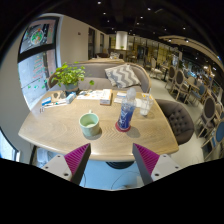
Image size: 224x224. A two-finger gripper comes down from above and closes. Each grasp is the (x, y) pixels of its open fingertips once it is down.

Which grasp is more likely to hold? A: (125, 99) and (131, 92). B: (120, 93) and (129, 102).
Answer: A

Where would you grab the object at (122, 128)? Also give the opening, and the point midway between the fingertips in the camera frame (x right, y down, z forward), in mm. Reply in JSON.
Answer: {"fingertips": [[121, 94], [139, 97]], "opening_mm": 75, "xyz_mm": [71, -61, 336]}

